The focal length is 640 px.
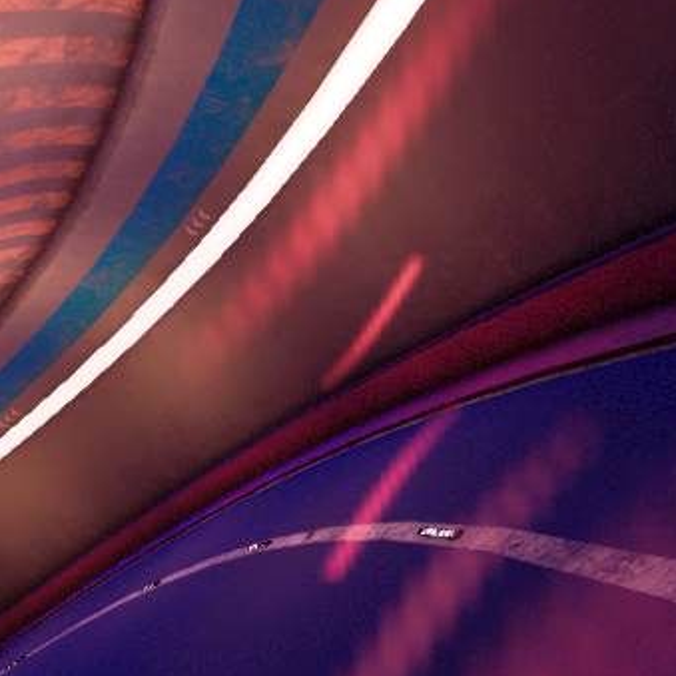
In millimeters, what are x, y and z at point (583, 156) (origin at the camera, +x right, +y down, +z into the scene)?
(4848, -3501, 12599)

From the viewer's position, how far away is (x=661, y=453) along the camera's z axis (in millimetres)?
7592

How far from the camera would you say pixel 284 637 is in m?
10.2

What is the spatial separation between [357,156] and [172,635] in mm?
12831

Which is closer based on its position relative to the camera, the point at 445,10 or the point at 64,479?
the point at 445,10

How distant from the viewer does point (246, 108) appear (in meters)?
18.1

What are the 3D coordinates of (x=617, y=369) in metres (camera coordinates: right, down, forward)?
(5.01, 0.61, 11.08)

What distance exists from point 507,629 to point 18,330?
25.5 m

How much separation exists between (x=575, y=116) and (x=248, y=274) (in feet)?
43.6

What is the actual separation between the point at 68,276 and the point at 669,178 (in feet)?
68.2

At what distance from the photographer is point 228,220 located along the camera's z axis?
22.6 meters

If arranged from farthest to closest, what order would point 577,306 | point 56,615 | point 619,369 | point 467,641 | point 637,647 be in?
point 56,615
point 577,306
point 619,369
point 467,641
point 637,647

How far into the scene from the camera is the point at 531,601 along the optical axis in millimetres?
6641

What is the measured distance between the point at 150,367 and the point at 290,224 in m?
11.1

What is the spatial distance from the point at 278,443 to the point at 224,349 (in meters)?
4.27

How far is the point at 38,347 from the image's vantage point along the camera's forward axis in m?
28.7

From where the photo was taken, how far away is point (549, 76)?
12272 millimetres

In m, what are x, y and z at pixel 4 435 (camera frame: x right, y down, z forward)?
(-16.56, 5.08, 32.84)

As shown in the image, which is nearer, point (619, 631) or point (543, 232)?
point (619, 631)

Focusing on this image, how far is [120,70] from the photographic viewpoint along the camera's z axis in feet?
55.0

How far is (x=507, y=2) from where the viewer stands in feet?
39.9

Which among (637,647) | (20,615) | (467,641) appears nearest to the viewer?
(637,647)
